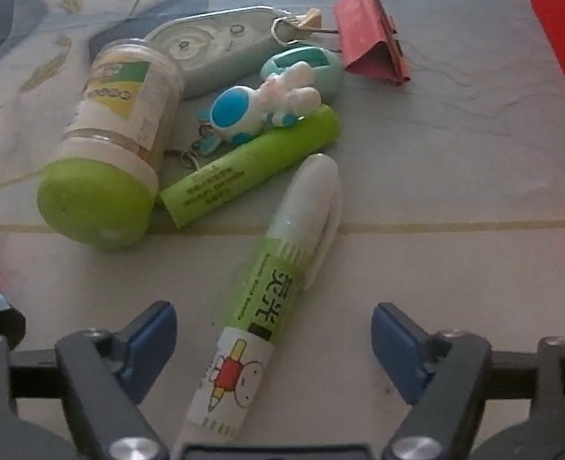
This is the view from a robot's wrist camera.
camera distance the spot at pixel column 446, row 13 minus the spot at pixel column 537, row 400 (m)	0.181
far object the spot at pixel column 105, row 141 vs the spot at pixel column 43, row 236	spot at pixel column 43, row 236
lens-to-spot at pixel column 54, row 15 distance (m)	0.268
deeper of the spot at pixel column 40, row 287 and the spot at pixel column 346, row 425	spot at pixel column 40, row 287
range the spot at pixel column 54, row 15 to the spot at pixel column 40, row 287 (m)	0.194
